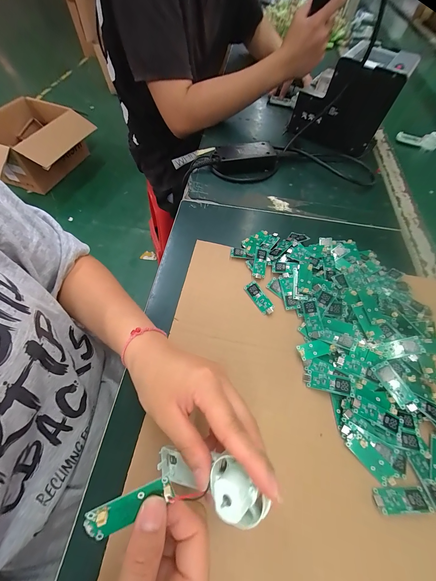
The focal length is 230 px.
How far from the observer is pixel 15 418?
0.182 meters

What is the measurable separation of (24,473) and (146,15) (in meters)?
0.678

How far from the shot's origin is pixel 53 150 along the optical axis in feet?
4.689

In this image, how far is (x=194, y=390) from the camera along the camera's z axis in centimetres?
16.5

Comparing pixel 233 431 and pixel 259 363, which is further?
pixel 259 363

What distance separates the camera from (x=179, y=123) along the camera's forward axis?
20.27 inches

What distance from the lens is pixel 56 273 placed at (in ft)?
0.876

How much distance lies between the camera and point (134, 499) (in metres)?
0.138

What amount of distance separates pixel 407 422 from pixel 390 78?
21.91 inches

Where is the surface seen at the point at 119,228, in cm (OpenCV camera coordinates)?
(-55.2, -34.8, 127.8)

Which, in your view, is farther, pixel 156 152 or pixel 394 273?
pixel 156 152

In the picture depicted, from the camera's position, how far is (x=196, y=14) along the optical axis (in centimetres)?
46.6

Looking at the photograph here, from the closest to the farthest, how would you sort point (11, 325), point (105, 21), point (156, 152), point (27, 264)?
point (11, 325), point (27, 264), point (105, 21), point (156, 152)

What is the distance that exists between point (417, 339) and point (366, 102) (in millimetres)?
453

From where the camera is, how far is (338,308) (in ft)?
0.937

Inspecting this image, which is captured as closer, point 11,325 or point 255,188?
point 11,325

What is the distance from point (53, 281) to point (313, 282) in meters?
0.330

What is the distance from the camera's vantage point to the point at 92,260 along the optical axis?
307 millimetres

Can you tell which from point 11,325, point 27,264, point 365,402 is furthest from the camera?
point 365,402

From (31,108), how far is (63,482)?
195.0 centimetres

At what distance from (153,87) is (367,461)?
0.694 m

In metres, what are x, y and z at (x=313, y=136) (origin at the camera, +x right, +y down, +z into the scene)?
(0.215, -0.348, 0.515)

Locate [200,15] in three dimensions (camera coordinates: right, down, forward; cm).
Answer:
(-3.6, -56.8, 46.9)
